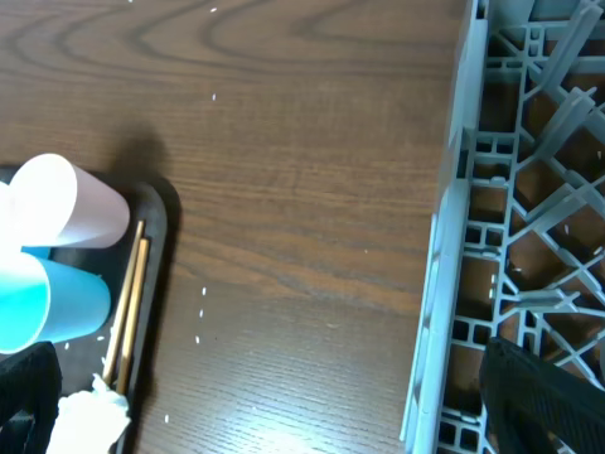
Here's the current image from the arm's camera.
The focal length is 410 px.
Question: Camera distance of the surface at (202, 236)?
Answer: Its depth is about 368 millimeters.

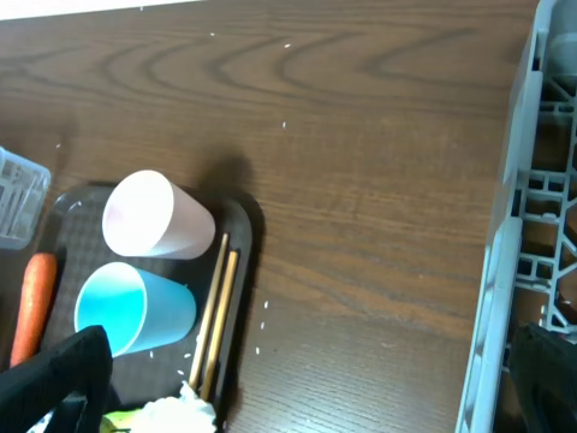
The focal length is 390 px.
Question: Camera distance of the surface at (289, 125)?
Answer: Its depth is about 414 millimeters.

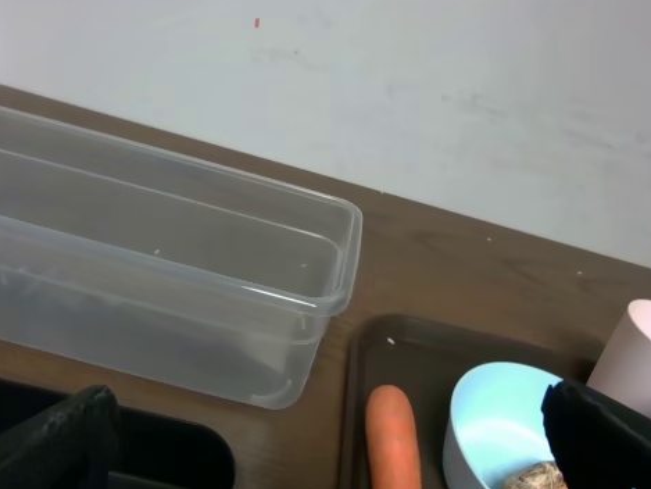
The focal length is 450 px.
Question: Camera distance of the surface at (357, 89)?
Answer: Its depth is about 562 millimeters.

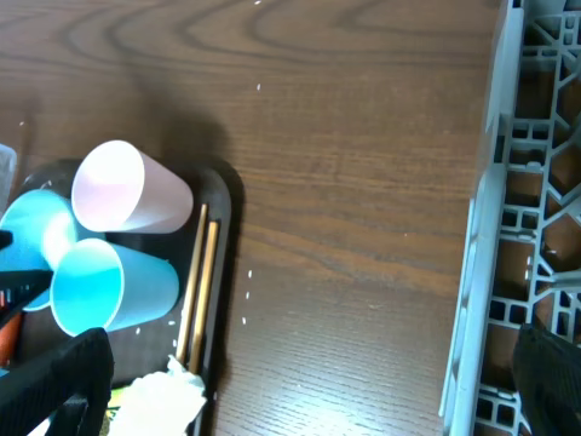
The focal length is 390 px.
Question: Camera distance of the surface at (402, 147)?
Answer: Its depth is about 331 millimeters.

